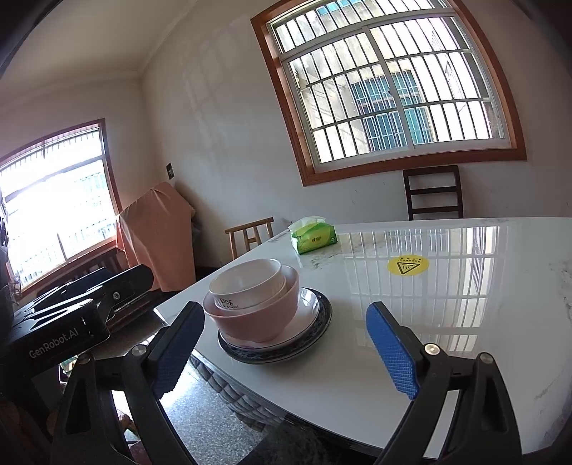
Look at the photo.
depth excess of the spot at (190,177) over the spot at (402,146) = 1.1 metres
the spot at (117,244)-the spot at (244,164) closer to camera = The spot at (244,164)
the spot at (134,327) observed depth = 1.8 metres
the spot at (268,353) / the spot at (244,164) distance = 1.7 metres
